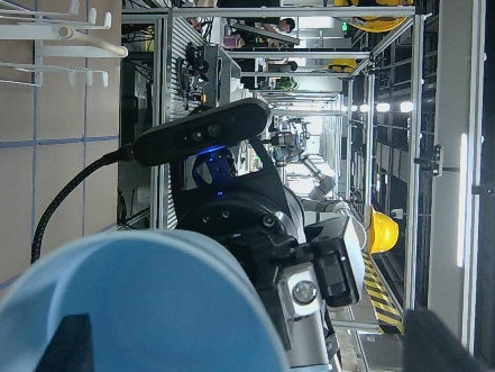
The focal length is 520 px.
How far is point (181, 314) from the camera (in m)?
0.186
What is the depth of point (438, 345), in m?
0.124
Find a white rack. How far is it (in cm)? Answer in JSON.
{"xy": [63, 34], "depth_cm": 72.3}
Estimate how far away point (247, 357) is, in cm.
17.8
